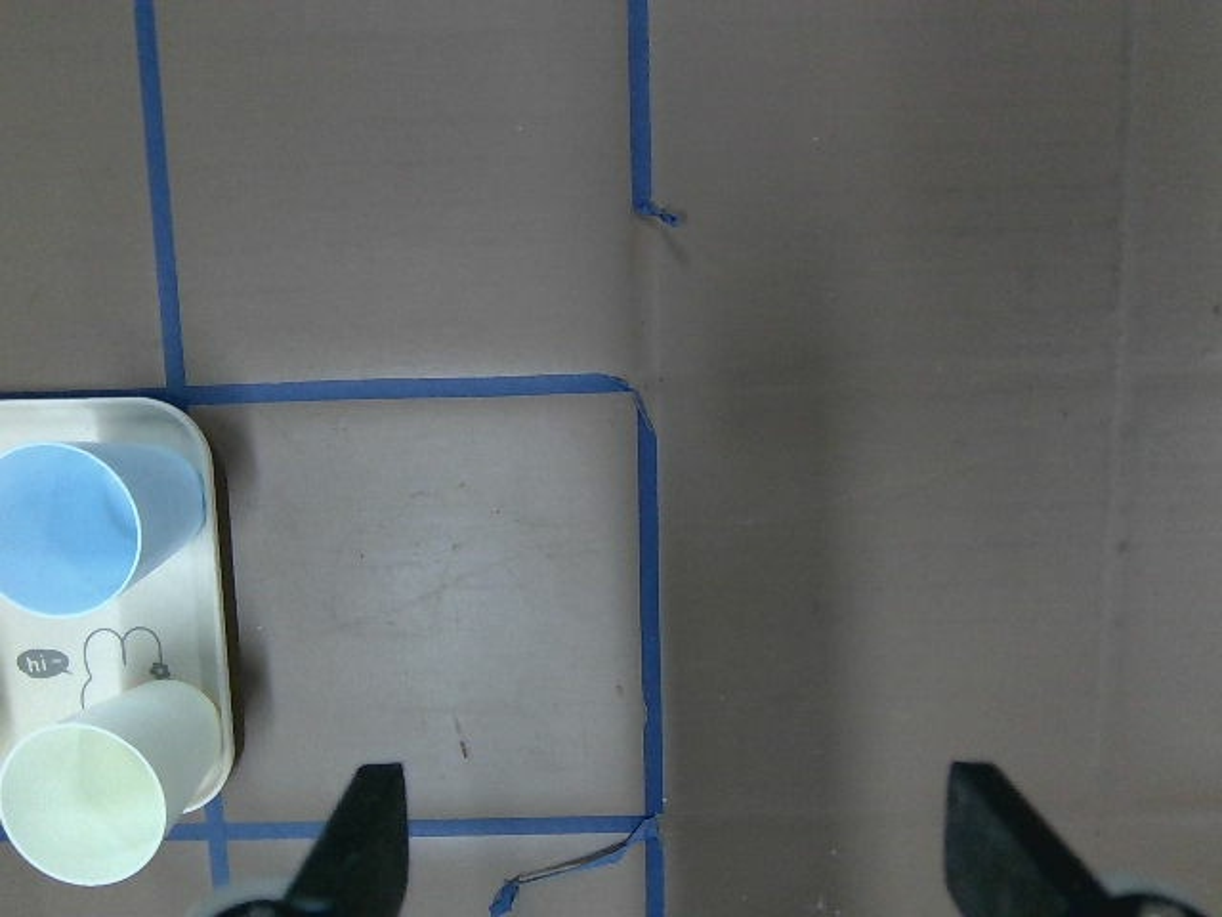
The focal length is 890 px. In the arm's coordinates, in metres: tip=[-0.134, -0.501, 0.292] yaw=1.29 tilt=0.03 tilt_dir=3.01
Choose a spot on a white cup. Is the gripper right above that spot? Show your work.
White cup: pixel (96, 788)
Spot straight below the gripper: (647, 524)
Offset right in the picture ≈ -0.285 m
Offset up in the picture ≈ -0.127 m
Picture right, in the arm's axes = (cos(yaw), sin(yaw)) = (cos(1.29), sin(1.29)) = (0.277, 0.961)
Picture up, in the arm's axes = (-sin(yaw), cos(yaw)) = (-0.961, 0.277)
Move = offset right × picture right + offset up × picture up = -0.285 × (0.277, 0.961) + (-0.127) × (-0.961, 0.277) = (0.043, -0.309) m
Goal = tip + move = (-0.134, -0.501) + (0.043, -0.309) = (-0.091, -0.810) m
Length of the move = √(0.043² + (-0.309)²) = 0.312 m
Lined up (within 0.02 m)? 0.312 ≥ 0.02, so no
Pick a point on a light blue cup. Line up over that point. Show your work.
Light blue cup: pixel (96, 514)
Spot straight below the gripper: (647, 524)
Offset right in the picture ≈ -0.282 m
Offset up in the picture ≈ 0.012 m
Picture right, in the arm's axes = (cos(yaw), sin(yaw)) = (cos(1.29), sin(1.29)) = (0.277, 0.961)
Picture up, in the arm's axes = (-sin(yaw), cos(yaw)) = (-0.961, 0.277)
Move = offset right × picture right + offset up × picture up = -0.282 × (0.277, 0.961) + 0.012 × (-0.961, 0.277) = (-0.090, -0.268) m
Goal = tip + move = (-0.134, -0.501) + (-0.090, -0.268) = (-0.224, -0.769) m
Length of the move = √((-0.090)² + (-0.268)²) = 0.283 m
Lined up before moving (within 0.02 m)? 0.283 ≥ 0.02, so no
